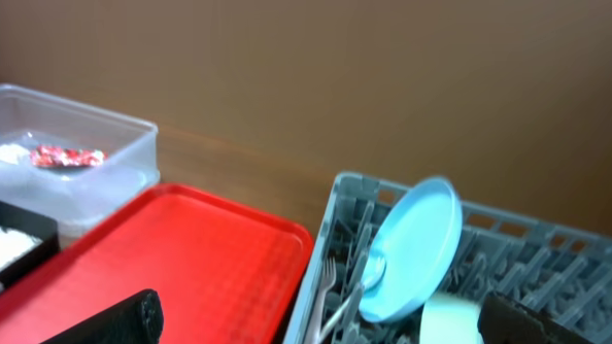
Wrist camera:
Query: To grab the pale blue plate at x=417, y=240, do I steer left or right?
Result: right
Query: Right or left: which way to slide the gripper toward the red tray at x=188, y=245?
Result: left
Query: Determine the axial distance between the fingertips and the red tray at x=188, y=245.
Result: about 33.6 cm
Query: Advance the TCP 39 cm along its approach direction: would it remain short of the pale blue plate at x=417, y=240? Yes or no?
Result: no
